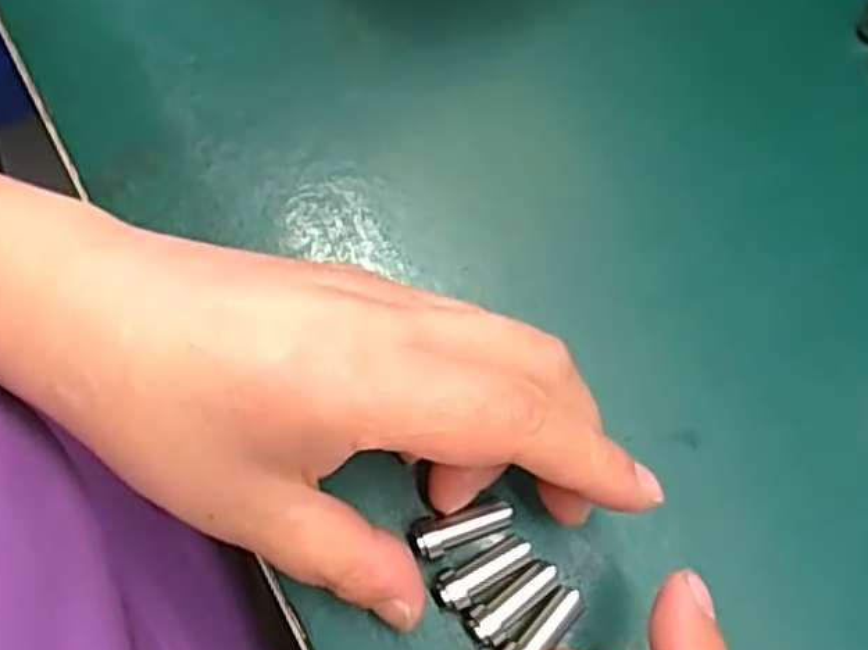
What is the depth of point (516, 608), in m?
0.230
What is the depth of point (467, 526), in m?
0.234
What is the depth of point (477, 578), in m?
0.232
